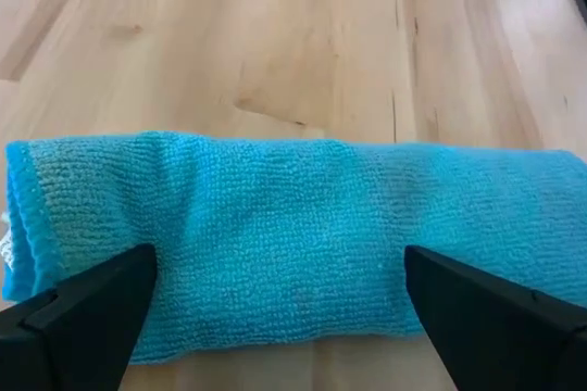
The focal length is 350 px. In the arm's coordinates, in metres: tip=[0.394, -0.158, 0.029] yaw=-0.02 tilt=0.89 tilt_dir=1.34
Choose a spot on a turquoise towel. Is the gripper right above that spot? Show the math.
Turquoise towel: pixel (280, 222)
Going straight down, the gripper lands at: (281, 260)
Gap right in the image ≈ -0.001 m
Gap up in the image ≈ 0.009 m
Image right, in the arm's axes = (cos(yaw), sin(yaw)) = (cos(-0.02), sin(-0.02)) = (1.000, -0.020)
Image up, in the arm's axes = (-sin(yaw), cos(yaw)) = (0.020, 1.000)
Move = gap right · image right + gap up · image up = -0.001 · (1.000, -0.020) + 0.009 · (0.020, 1.000) = (-0.001, 0.009) m
Target = tip + move = (0.394, -0.158) + (-0.001, 0.009) = (0.393, -0.149) m
Length of the move = √((-0.001)² + 0.009²) = 0.009 m
Lined up (within 0.02 m)? 0.009 < 0.02, so yes
